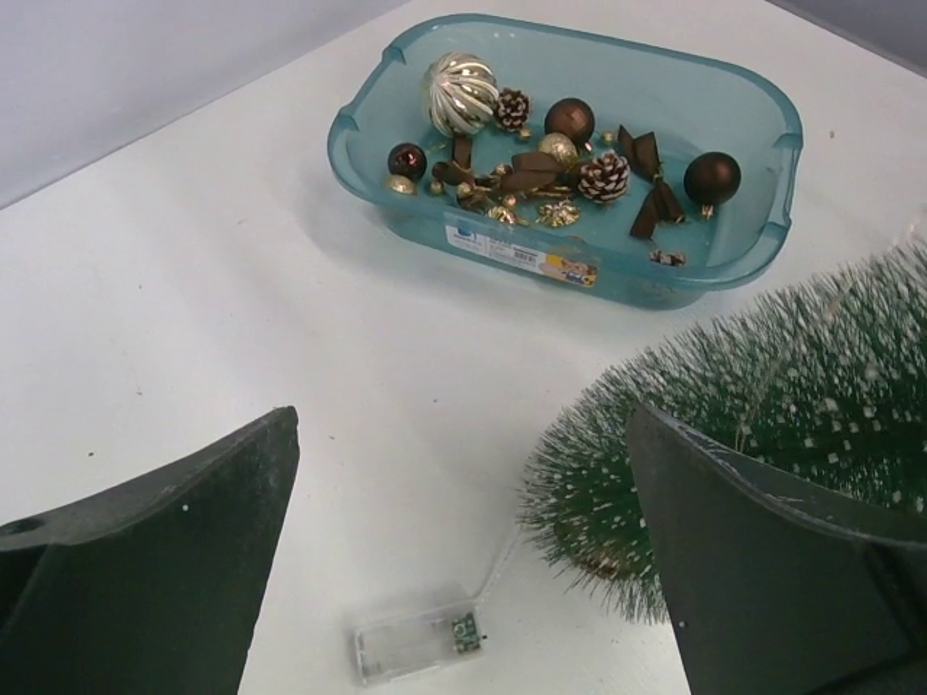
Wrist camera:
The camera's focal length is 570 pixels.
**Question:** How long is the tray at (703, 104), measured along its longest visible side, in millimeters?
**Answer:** about 368 mm

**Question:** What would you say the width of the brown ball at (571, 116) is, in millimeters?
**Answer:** about 45 mm

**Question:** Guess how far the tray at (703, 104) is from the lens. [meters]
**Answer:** about 0.518 m

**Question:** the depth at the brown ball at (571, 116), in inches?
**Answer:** about 20.7 in

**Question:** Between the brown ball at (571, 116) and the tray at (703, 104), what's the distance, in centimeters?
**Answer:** about 12.1 cm

